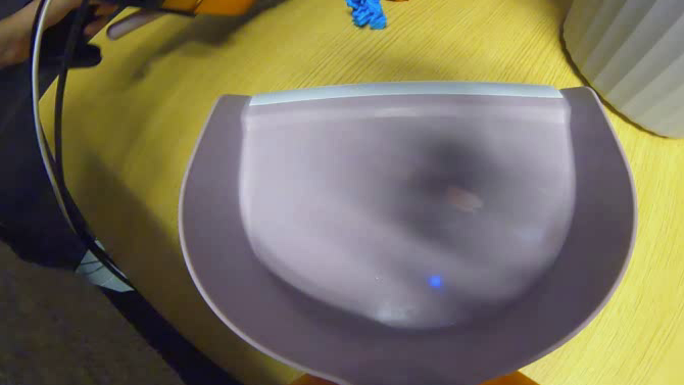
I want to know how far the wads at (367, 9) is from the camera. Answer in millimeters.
250
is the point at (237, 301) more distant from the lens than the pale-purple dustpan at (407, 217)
no
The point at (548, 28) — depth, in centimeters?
22.9
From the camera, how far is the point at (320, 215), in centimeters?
16.9
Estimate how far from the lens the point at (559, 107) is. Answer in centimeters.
14.7
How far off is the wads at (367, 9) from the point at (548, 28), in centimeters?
17.4
